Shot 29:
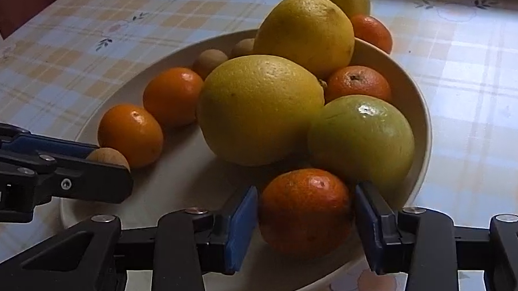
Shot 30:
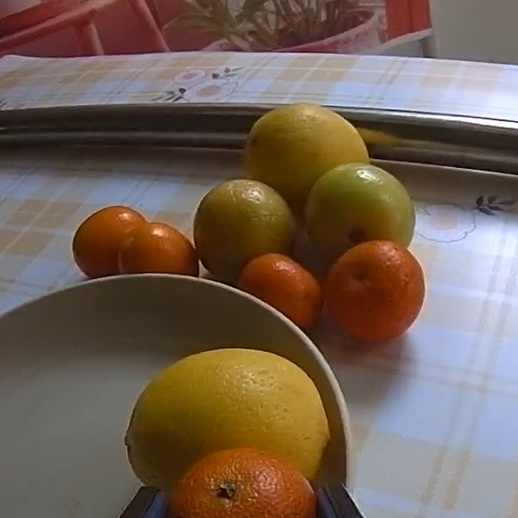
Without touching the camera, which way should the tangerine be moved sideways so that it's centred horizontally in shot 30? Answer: left
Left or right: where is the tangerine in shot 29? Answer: left
